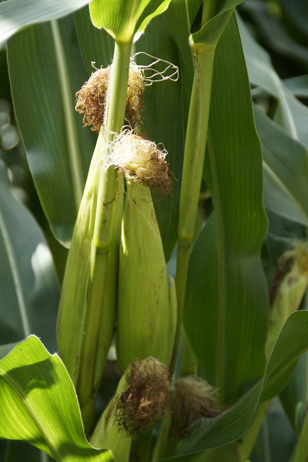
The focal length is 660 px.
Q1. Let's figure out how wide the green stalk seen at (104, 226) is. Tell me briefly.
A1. Around 0.024 metres, I'd say.

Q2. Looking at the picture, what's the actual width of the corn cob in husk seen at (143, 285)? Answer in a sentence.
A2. My estimate is 0.053 metres.

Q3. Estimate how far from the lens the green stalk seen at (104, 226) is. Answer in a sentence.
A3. It's roughly 0.698 metres from the lens.

